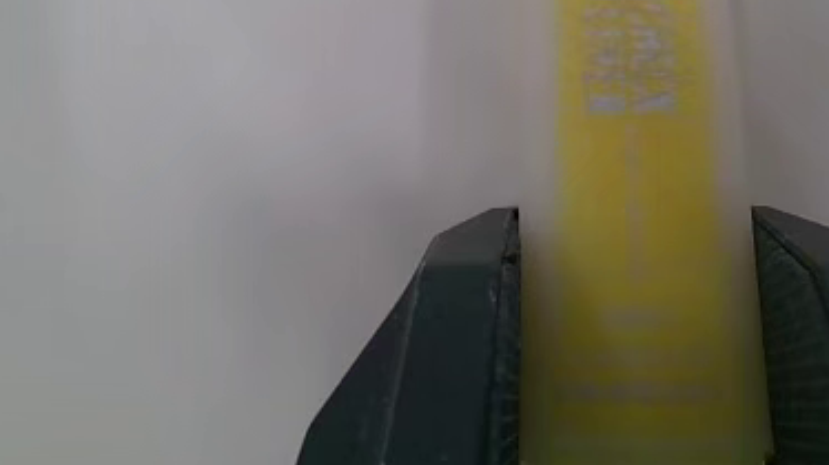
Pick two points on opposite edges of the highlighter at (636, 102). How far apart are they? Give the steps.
Actual span ~ 2.1 cm
Edges: (528, 103), (740, 102)
Span in the image = sqrt((740 - 528)**2 + (103 - 102)**2) = 212 px
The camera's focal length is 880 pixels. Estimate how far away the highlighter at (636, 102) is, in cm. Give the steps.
Distance = focal length * actual span / span in the image = 880 * 2.1 / 212 = 8.7 cm
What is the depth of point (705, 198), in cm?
8.3
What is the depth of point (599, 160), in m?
0.085
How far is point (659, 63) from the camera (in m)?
0.088
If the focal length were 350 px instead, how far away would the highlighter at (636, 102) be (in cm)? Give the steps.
Distance = focal length * actual span / span in the image = 350 * 2.1 / 212 = 3.5 cm
